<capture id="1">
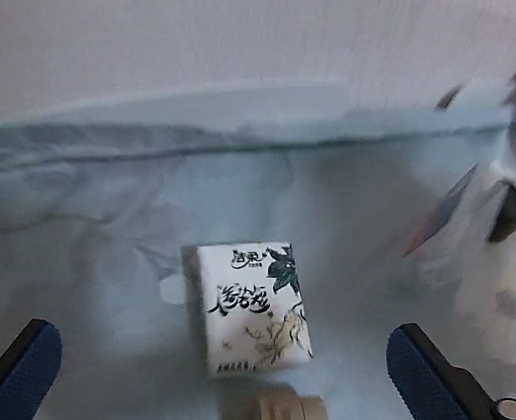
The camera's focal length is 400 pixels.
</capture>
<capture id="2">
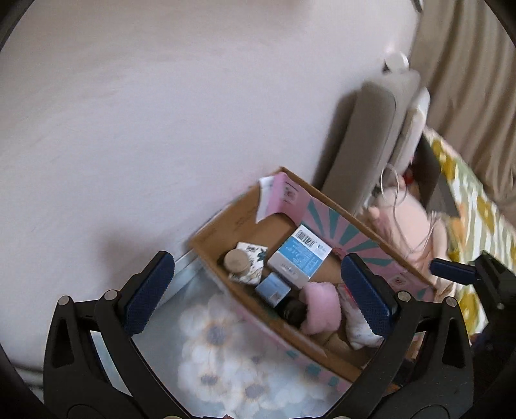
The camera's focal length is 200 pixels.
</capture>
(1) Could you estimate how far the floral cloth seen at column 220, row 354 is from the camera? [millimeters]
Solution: 235
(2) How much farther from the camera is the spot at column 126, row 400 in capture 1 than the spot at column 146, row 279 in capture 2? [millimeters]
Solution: 76
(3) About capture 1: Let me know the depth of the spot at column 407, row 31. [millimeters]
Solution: 215
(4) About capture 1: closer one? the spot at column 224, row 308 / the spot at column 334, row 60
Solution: spot at column 224, row 308
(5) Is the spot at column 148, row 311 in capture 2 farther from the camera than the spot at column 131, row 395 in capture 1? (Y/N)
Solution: N.
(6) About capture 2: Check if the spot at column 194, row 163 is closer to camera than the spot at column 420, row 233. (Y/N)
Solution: Y.
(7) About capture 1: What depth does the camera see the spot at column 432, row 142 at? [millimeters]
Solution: 291
